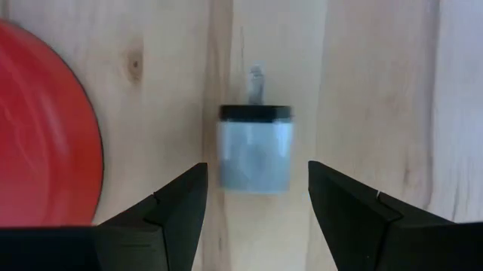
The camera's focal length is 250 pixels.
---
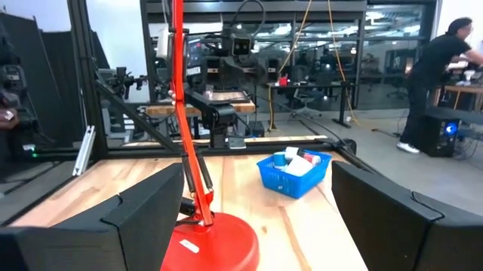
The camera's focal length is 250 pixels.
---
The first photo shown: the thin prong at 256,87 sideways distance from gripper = Left 0.2 cm.
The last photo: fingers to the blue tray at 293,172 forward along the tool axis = 34.5 cm.
